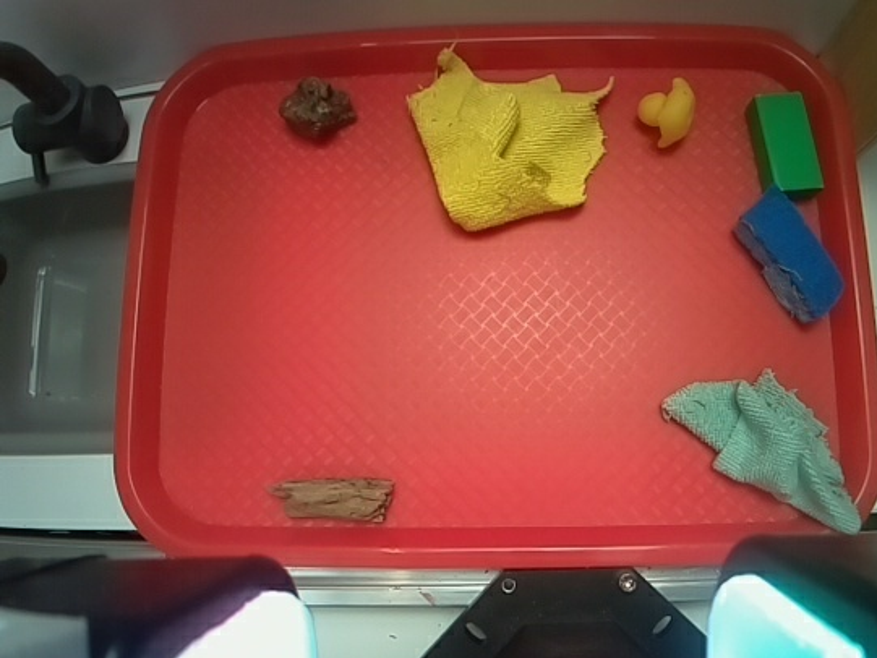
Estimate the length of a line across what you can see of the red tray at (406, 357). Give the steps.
True span ≈ 41.8 cm
Opposite edges: (123, 302), (869, 293)
Span in the image = √((869 − 123)² + (302 − 293)²) = 746 px
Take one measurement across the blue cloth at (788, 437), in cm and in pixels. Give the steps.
True span ≈ 5.3 cm
Opposite edges: (745, 482), (813, 413)
Span in the image = √((813 − 745)² + (482 − 413)²) = 97 px
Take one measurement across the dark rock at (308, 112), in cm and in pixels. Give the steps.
True span ≈ 3.9 cm
Opposite edges: (288, 125), (345, 91)
Span in the image = √((345 − 288)² + (125 − 91)²) = 66 px
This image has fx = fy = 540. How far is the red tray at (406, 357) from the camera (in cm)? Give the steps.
Depth = focal length × true span / span in the image = 540 × 41.8 / 746 = 30.3 cm
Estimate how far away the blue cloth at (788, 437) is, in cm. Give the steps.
Depth = focal length × true span / span in the image = 540 × 5.3 / 97 = 29.5 cm
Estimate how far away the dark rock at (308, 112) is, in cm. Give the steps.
Depth = focal length × true span / span in the image = 540 × 3.9 / 66 = 31.9 cm
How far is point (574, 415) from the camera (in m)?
0.30
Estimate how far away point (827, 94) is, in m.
0.29
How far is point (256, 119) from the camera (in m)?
0.32
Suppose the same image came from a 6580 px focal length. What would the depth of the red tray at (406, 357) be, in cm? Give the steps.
Depth = focal length × true span / span in the image = 6580 × 41.8 / 746 = 368.7 cm
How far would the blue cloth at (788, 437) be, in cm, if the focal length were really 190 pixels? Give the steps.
Depth = focal length × true span / span in the image = 190 × 5.3 / 97 = 10.4 cm
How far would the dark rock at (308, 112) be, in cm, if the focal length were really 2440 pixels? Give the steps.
Depth = focal length × true span / span in the image = 2440 × 3.9 / 66 = 144.2 cm
